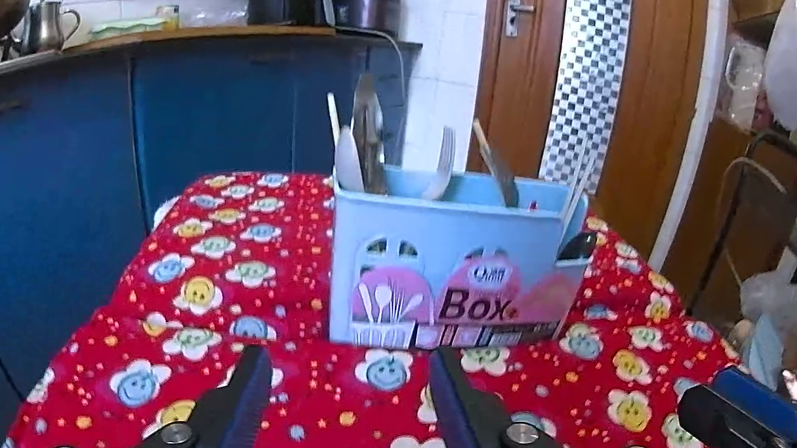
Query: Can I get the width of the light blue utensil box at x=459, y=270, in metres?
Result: 0.125m
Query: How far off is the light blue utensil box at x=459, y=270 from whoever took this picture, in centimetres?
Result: 24.8cm
